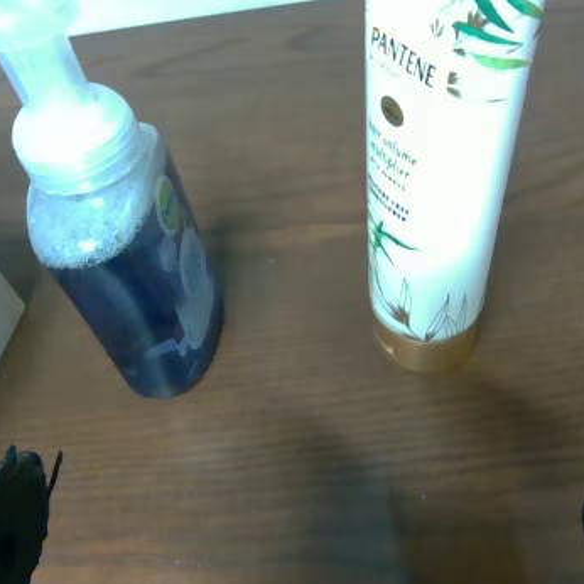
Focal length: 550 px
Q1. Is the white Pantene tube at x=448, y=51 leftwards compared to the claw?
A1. Nope.

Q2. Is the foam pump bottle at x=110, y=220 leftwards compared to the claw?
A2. Yep.

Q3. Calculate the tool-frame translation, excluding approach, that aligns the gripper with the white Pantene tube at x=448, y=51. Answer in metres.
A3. 0.034 m right, 0.071 m up.

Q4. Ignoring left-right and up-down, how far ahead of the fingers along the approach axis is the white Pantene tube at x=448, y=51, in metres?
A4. 0.081 m.

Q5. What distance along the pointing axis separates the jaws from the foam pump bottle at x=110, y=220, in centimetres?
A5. 11.1 cm.

